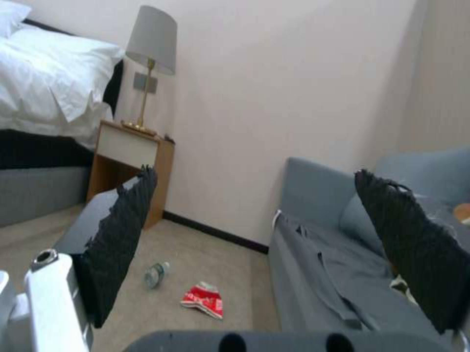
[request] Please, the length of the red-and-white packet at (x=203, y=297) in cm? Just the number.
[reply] 14.9
